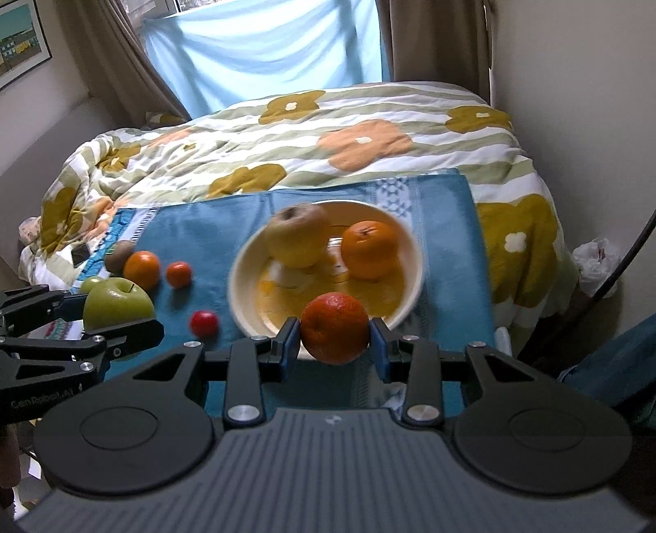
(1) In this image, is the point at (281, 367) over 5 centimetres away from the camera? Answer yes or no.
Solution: Yes
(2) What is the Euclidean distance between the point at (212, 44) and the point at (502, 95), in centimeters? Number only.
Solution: 149.9
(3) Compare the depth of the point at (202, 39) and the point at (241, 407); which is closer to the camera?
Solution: point at (241, 407)
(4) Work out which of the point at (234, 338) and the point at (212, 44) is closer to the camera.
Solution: point at (234, 338)
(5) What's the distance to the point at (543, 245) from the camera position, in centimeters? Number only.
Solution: 51.6
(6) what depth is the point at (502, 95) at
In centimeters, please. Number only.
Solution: 106.0
